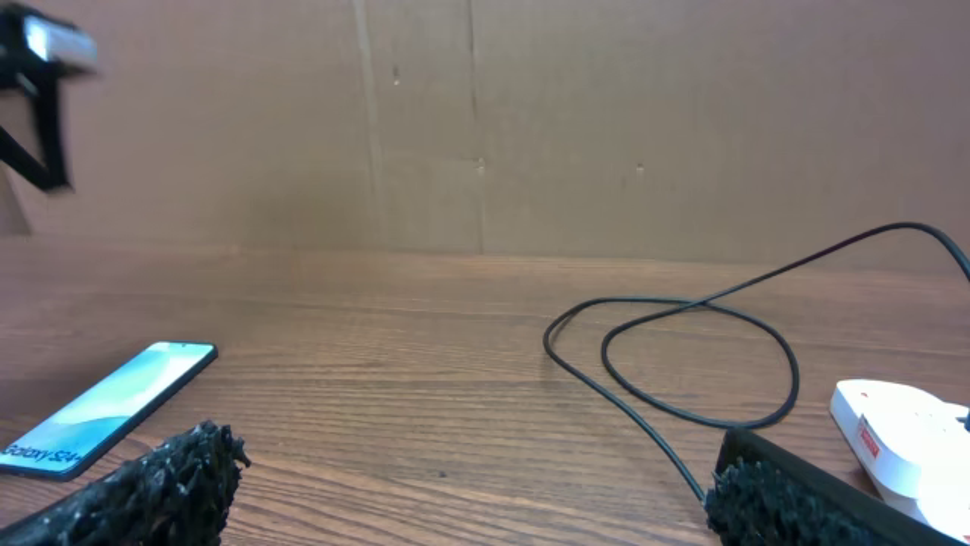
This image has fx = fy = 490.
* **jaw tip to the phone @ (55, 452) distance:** 16 in
